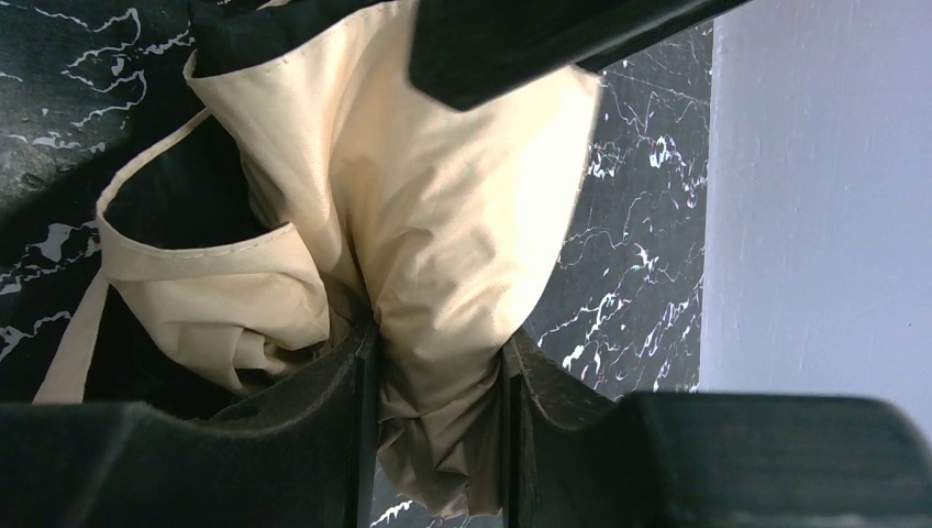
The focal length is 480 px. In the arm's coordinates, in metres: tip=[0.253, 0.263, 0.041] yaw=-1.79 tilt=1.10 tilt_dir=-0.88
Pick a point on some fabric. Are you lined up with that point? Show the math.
Fabric: at (412, 195)
Where the gripper would land if lowered vertically: (376, 313)
Gap right in the image ≈ -0.035 m (measured in the arm's xy plane; from this camera angle, the point appears right of the landing spot)
Gap up in the image ≈ 0.038 m
Image right, in the arm's axes = (cos(yaw), sin(yaw)) = (cos(-1.79), sin(-1.79)) = (-0.217, -0.976)
Image up, in the arm's axes = (-sin(yaw), cos(yaw)) = (0.976, -0.217)
Move = gap right × image right + gap up × image up = -0.035 × (-0.217, -0.976) + 0.038 × (0.976, -0.217) = (0.045, 0.026) m
New position = tip + move = (0.253, 0.263) + (0.045, 0.026) = (0.298, 0.289) m
Distance to move = √(0.045² + 0.026²) = 0.052 m
Lined up (within 0.02 m)? 0.052 ≥ 0.02, so no
